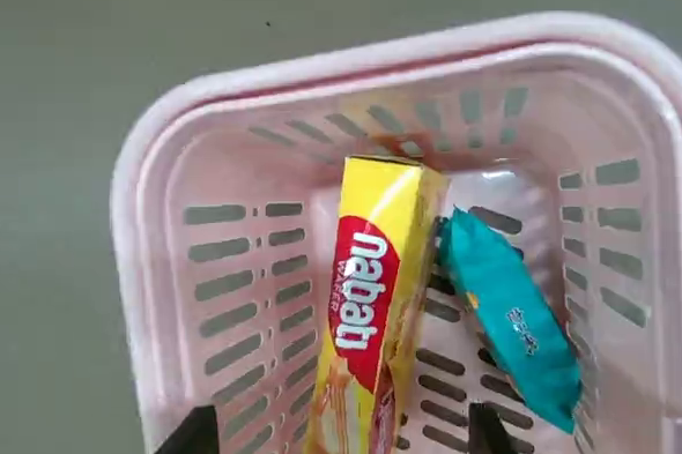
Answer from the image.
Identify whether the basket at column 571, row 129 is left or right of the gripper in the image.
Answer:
right
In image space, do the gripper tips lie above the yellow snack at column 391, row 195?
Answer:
no
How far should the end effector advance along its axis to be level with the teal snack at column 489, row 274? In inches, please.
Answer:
3.5 in
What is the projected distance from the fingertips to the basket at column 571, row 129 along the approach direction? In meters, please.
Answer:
0.039 m
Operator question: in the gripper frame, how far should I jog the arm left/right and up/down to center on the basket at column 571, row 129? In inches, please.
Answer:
3.6 in to the right, then 4.0 in up
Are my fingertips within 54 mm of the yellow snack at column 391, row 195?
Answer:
no
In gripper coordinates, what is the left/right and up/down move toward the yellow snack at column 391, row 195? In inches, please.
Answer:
0.7 in to the right, then 2.9 in up
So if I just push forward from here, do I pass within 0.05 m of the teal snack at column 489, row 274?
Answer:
no
